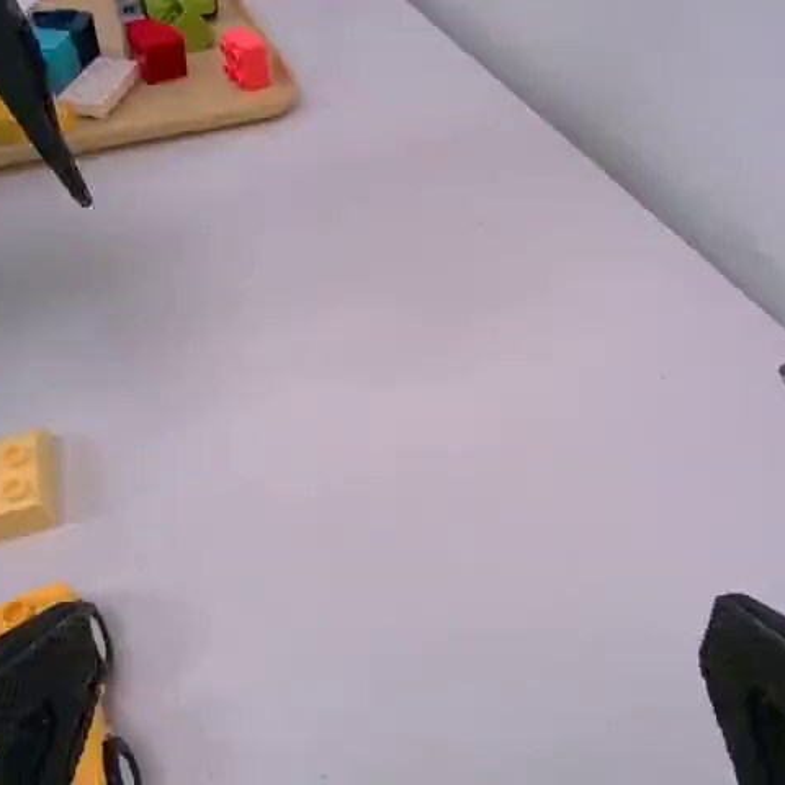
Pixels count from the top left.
from the fingertips, is the dark-edged wheel near (118, 748) under 30 cm away
Answer:
yes
